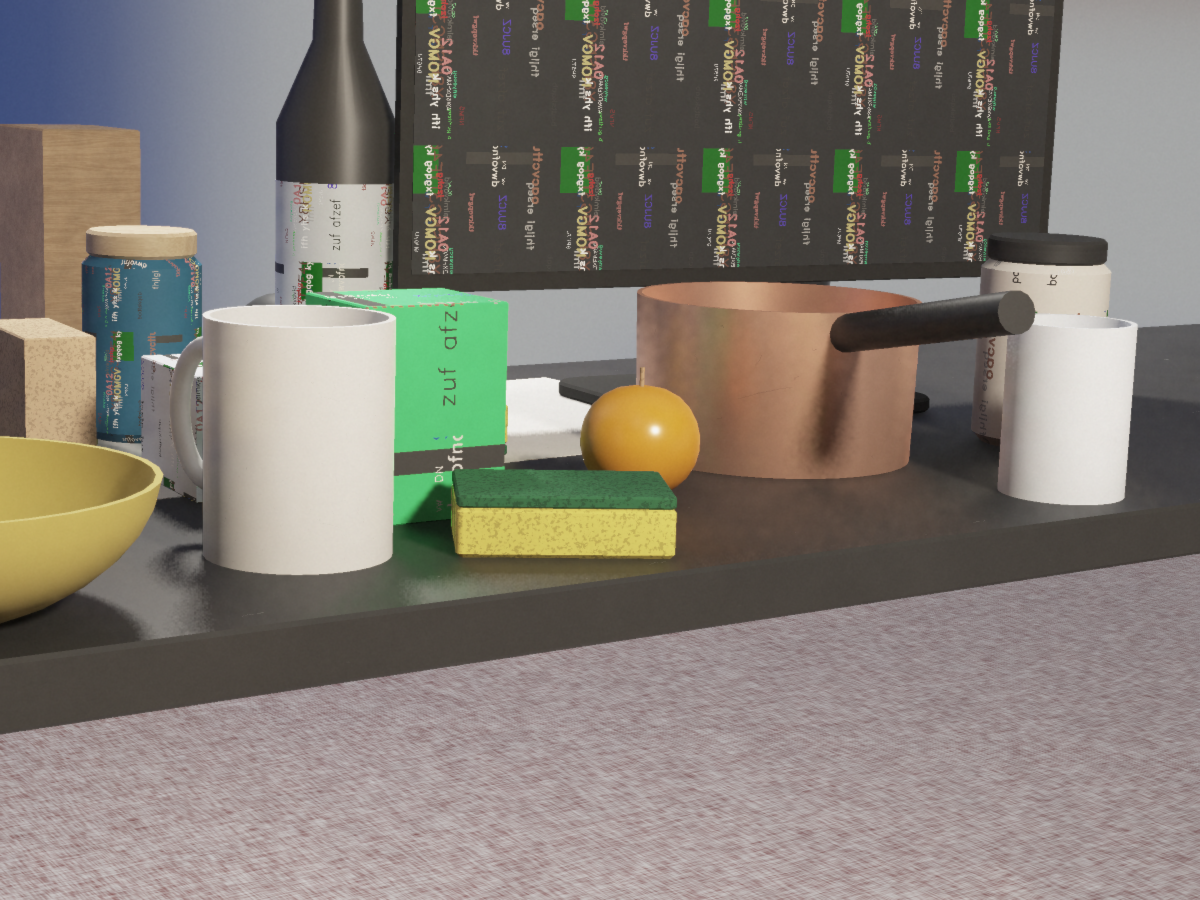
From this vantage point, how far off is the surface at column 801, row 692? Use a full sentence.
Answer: Measured from the camera, the surface at column 801, row 692 is 407 cm away.
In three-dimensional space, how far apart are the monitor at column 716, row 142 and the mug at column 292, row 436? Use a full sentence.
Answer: The segment joining the monitor at column 716, row 142 and the mug at column 292, row 436 has a length of 58 cm.
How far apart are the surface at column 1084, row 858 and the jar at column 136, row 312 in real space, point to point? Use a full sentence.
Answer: In the real scene, the surface at column 1084, row 858 and the jar at column 136, row 312 are separated by 235 cm, point to point.
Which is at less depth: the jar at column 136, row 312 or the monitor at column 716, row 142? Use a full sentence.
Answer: Looking at the jar at column 136, row 312 and the monitor at column 716, row 142, what sits nearer the lens is the jar.
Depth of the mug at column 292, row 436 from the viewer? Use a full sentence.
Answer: The range from the camera to the mug at column 292, row 436 is 95 cm.
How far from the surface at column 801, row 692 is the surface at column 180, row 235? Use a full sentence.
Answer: The estimated distance from the surface at column 801, row 692 to the surface at column 180, row 235 is 295 cm.
